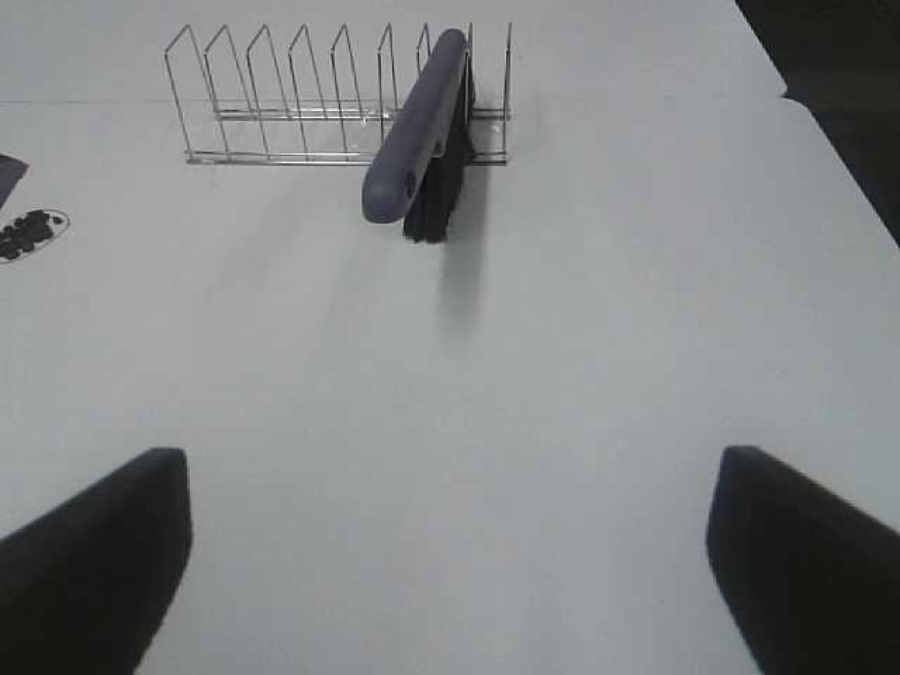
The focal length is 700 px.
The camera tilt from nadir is 43 deg.
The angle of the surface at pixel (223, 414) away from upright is 90 deg.
